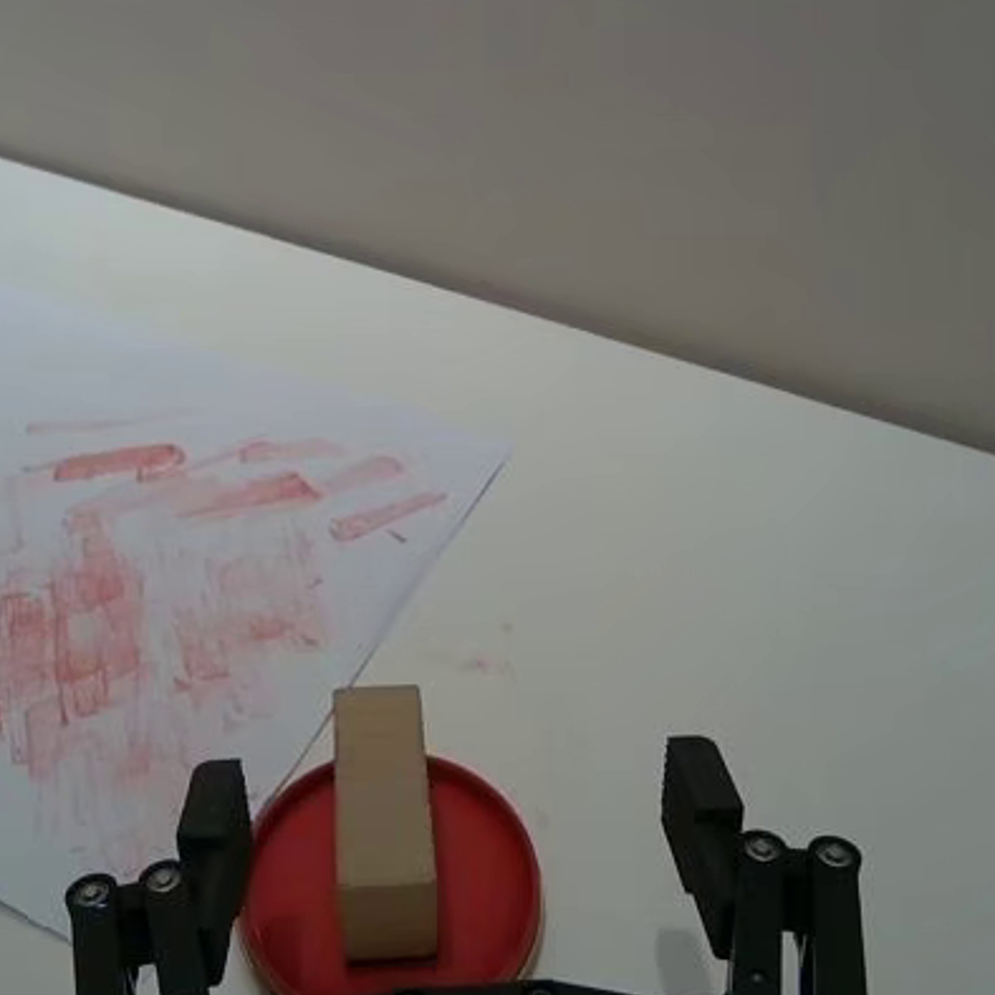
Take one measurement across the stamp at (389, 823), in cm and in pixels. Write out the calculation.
True size ≈ 1.9 cm
Opposite edges: (337, 826), (433, 821)
Size in pixels = √((433 - 337)² + (826 - 821)²) = 96 px
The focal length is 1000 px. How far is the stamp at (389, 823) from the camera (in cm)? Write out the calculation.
Distance from the camera = focal length · true size / size in pixels = 1000 · 1.9 / 96 = 19.8 cm
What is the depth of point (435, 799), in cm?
22.5
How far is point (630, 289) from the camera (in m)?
0.39
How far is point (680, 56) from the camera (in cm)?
33.9
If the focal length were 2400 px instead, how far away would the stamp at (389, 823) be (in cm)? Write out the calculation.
Distance from the camera = focal length · true size / size in pixels = 2400 · 1.9 / 96 = 47.5 cm
